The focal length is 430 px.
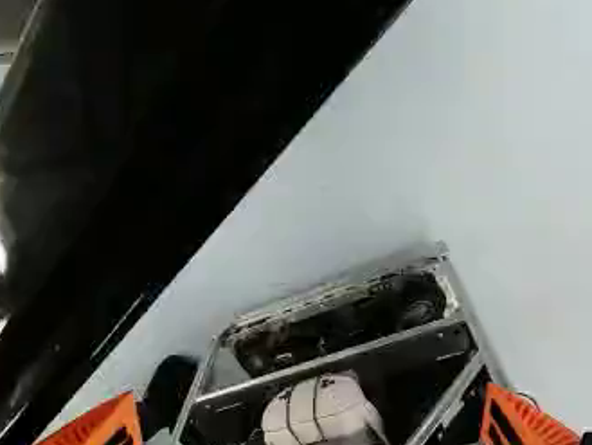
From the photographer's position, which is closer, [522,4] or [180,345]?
[522,4]

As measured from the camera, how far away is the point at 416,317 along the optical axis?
84.5 centimetres

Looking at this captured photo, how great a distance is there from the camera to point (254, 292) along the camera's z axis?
100.6cm

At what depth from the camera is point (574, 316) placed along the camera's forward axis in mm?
952

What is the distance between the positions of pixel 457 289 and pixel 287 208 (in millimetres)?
381

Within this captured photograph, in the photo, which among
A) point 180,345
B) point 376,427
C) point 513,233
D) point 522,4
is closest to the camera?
point 376,427

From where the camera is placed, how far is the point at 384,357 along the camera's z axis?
67.6 cm

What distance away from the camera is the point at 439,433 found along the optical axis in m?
0.490

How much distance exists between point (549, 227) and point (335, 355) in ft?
1.751

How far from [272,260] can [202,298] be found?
0.205m

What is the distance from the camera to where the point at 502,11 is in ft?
2.489

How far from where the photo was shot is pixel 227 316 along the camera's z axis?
3.411ft

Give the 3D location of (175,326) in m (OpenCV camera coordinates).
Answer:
(-0.305, 0.264, 1.063)

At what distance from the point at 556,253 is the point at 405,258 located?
1.044 ft

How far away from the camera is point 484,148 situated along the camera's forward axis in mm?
838

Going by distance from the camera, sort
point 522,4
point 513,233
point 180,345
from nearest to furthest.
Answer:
point 522,4 → point 513,233 → point 180,345

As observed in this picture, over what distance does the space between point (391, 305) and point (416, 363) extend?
22.3 cm

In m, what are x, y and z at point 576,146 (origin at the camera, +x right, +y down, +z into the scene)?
(0.522, -0.137, 0.821)

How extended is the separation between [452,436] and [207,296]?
2.205 feet

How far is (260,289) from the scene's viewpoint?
1.000 meters

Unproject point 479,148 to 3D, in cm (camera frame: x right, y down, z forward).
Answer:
(34.5, -13.4, 83.9)
